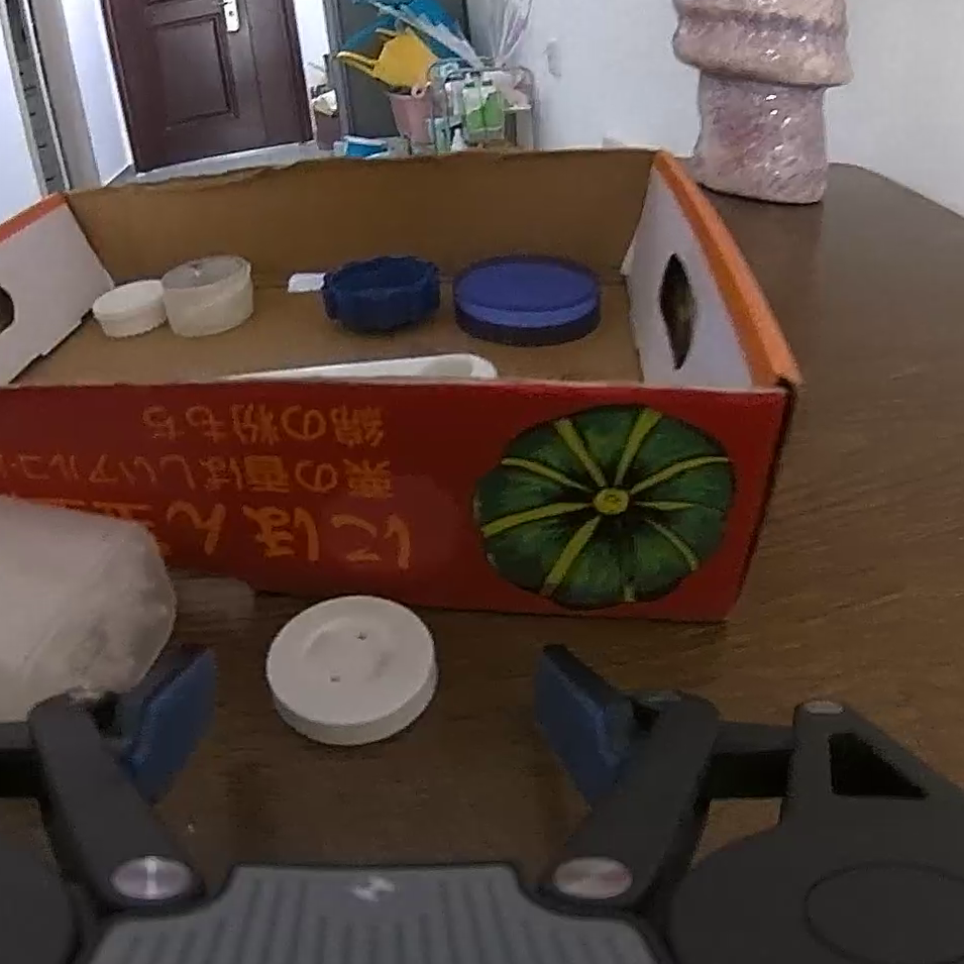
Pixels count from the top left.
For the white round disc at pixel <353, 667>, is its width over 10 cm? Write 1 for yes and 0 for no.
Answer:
0
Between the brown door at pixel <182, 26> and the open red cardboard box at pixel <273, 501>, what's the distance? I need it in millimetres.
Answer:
4852 mm
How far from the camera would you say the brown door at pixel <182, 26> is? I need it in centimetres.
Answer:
393.5 cm
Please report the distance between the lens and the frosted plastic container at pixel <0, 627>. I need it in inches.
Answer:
6.1 in
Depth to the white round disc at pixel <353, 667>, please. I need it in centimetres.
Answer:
17.4 cm
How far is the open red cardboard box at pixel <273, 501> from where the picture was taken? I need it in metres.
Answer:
0.182 m
